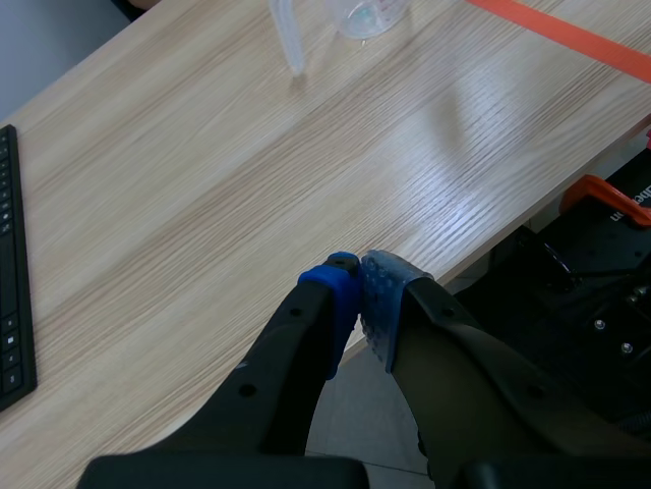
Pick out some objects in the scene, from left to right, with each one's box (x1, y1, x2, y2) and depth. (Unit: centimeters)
black keyboard: [0, 126, 37, 411], 33.1 cm
orange tape strip: [467, 0, 651, 84], 28.2 cm

